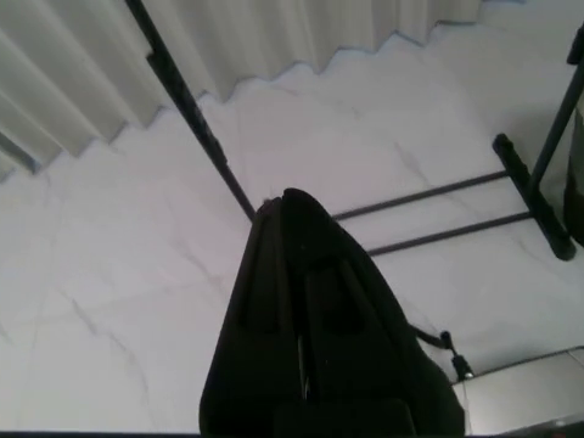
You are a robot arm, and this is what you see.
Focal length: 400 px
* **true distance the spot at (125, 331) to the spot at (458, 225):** 1.02 meters
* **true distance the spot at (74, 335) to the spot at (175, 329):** 0.36 meters
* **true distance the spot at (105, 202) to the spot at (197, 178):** 0.39 meters
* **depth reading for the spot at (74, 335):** 1.20 meters
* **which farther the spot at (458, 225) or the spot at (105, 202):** the spot at (105, 202)
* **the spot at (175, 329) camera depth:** 1.14 meters
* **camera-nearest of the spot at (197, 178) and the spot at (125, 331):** the spot at (125, 331)
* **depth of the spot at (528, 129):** 1.25 meters
